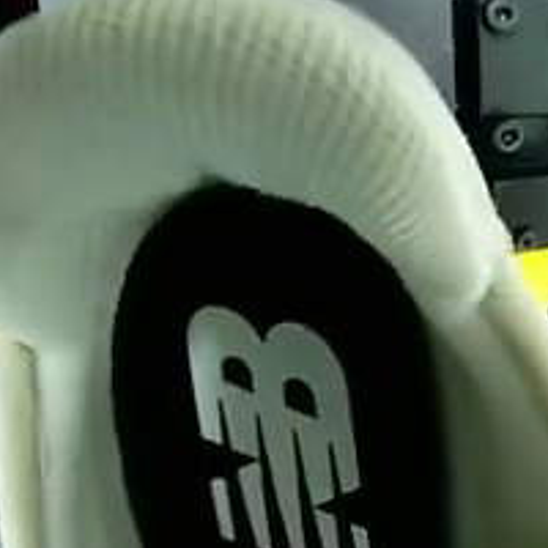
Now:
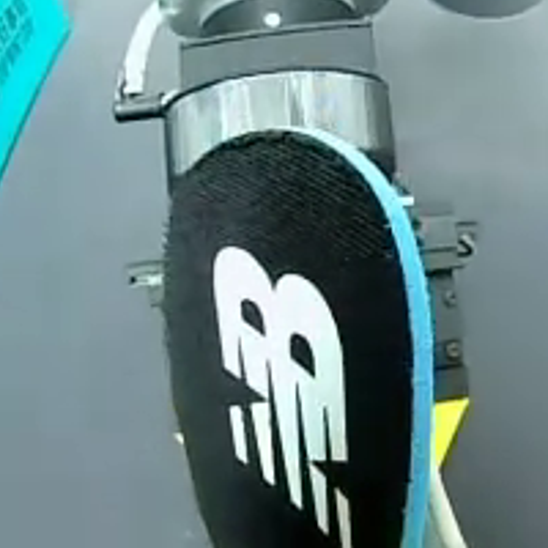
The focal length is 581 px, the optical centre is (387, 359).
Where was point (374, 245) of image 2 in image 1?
moved
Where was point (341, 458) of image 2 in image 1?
moved
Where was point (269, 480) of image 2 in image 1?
moved
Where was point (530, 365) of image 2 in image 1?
out of view
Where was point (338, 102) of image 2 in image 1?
moved
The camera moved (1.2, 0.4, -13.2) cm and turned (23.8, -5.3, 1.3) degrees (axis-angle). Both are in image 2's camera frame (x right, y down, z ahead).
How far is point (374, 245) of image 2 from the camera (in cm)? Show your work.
Same point in image 1: it moved, so can't triangulate
Depth by eye ≈ 9.5 cm
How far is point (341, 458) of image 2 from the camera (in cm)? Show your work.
Same point in image 1: it moved, so can't triangulate
Depth by eye ≈ 10.8 cm
